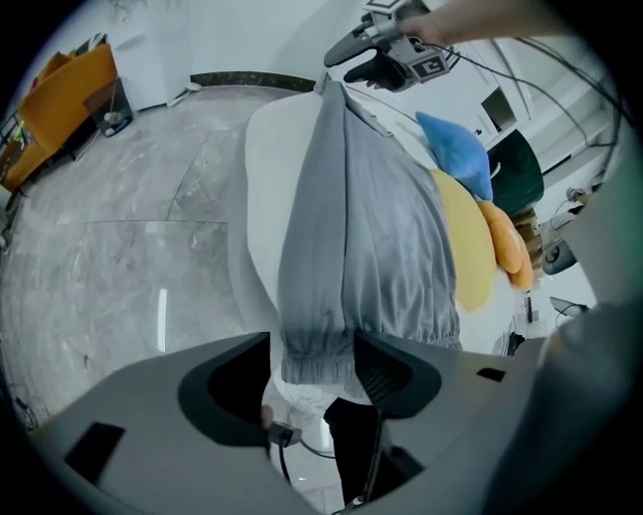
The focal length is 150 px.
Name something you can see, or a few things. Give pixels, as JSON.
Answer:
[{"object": "gathered waistband", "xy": [316, 357]}]

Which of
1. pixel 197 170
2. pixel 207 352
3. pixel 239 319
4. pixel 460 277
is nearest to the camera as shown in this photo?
pixel 207 352

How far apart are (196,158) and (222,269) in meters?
0.40

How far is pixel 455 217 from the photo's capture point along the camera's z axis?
0.25 metres

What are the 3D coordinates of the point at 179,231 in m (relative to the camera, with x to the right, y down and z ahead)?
(-0.347, -0.066, 0.295)

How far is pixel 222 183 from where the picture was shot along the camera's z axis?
358mm

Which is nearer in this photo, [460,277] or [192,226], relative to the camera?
[460,277]

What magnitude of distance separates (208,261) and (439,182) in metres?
0.56

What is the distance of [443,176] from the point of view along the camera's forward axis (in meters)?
0.30

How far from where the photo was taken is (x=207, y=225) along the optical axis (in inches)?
12.42

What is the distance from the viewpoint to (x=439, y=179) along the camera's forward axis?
0.29 meters

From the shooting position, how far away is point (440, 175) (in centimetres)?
29.9

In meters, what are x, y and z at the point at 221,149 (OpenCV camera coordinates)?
(-0.330, -0.368, 0.395)

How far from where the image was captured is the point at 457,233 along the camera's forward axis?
235mm

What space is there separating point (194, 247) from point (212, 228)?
62mm

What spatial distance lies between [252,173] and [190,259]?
28.4 centimetres

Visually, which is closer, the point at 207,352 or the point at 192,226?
the point at 207,352

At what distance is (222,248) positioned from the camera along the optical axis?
0.31 m
